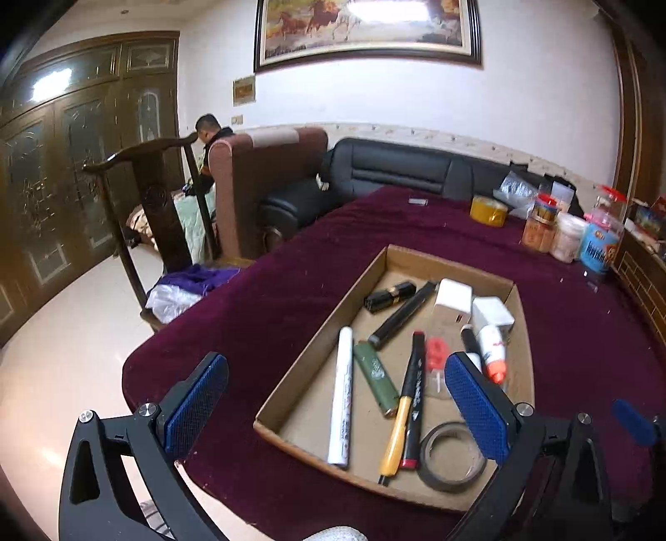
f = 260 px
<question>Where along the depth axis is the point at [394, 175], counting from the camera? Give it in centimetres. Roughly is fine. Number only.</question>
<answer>150</answer>
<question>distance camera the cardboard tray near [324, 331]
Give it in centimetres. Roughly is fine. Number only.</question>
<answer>23</answer>
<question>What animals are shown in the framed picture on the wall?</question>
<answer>Horses.</answer>
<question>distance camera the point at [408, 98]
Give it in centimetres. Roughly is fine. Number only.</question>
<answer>138</answer>
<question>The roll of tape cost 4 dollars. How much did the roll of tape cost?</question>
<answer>The roll of tape cost 4 dollars.</answer>
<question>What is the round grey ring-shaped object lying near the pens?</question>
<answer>A roll of tape.</answer>
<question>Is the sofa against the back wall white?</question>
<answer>No, it's black.</answer>
